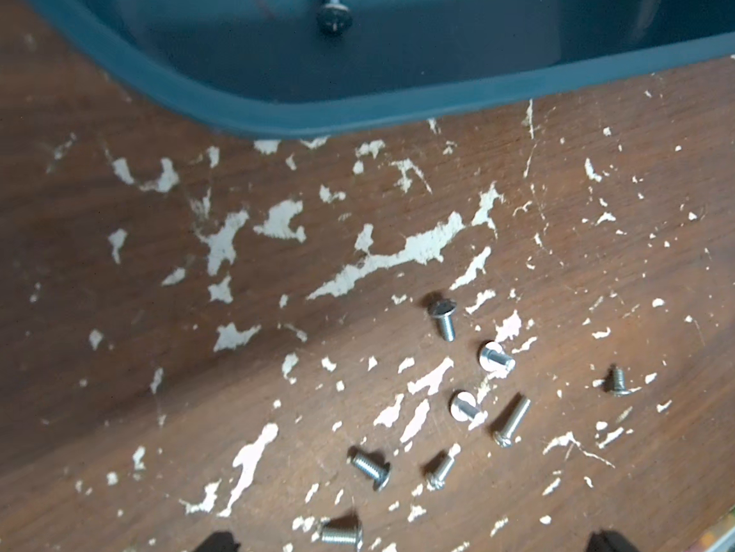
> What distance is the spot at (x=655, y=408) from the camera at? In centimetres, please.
21.7 centimetres
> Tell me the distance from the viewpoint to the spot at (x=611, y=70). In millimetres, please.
112 millimetres
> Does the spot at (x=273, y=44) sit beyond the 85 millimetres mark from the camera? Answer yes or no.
yes
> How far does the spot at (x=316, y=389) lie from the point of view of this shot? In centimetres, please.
16.1 centimetres
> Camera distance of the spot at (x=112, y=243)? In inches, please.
5.5 inches
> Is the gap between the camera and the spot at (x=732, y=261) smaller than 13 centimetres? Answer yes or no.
no
